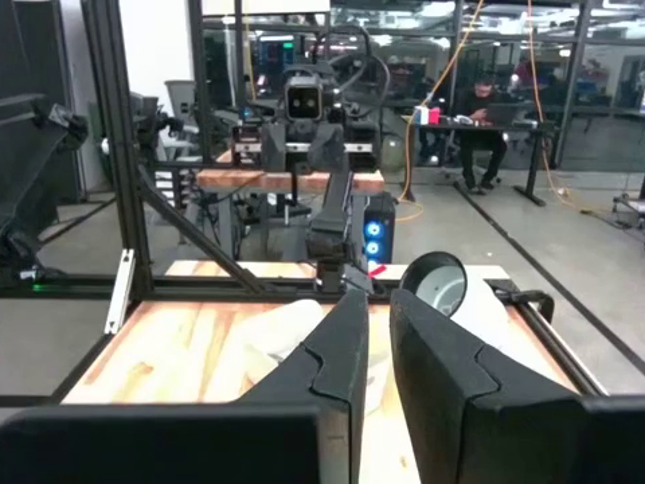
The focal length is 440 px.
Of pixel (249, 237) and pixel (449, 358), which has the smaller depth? Pixel (449, 358).
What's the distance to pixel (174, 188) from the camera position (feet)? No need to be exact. About 6 ft.
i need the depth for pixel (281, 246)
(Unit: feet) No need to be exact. About 9 ft.
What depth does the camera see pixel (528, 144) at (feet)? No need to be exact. About 14 ft.
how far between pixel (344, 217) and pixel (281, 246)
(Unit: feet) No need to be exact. About 6 ft.
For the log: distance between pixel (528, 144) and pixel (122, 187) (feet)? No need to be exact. About 14 ft.
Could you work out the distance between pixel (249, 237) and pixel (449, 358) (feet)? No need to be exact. About 9 ft.
